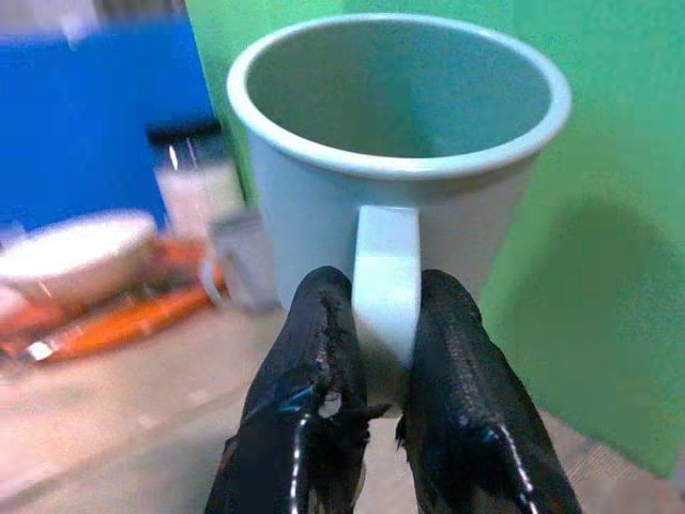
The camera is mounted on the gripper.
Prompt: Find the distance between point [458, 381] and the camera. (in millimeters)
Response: 61 mm

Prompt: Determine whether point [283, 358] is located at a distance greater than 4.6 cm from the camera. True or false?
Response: True

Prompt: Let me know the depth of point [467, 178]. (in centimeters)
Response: 8.5 cm

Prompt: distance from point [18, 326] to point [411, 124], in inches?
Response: 18.4 in

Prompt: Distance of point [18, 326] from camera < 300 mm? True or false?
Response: False

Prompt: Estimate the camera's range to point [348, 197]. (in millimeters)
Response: 90 mm

